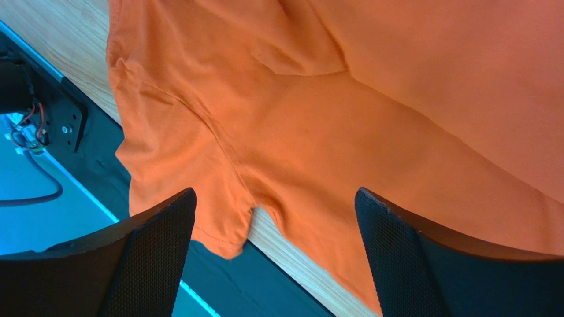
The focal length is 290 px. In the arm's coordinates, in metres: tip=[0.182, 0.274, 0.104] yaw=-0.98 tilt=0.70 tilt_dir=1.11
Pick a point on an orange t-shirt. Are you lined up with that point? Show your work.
Orange t-shirt: pixel (296, 100)
Going straight down, the gripper lands at: (322, 149)
Error right in the picture ≈ -0.021 m
Error up in the picture ≈ 0.038 m
Picture right, in the arm's axes = (cos(yaw), sin(yaw)) = (cos(-0.98), sin(-0.98)) = (0.557, -0.830)
Picture up, in the arm's axes = (-sin(yaw), cos(yaw)) = (0.830, 0.557)
Move = error right · picture right + error up · picture up = -0.021 · (0.557, -0.830) + 0.038 · (0.830, 0.557) = (0.020, 0.039) m
Target = tip + move = (0.182, 0.274) + (0.020, 0.039) = (0.202, 0.313) m
Length of the move = √(0.020² + 0.039²) = 0.044 m
Lined up (within 0.02 m)? 0.044 ≥ 0.02, so no
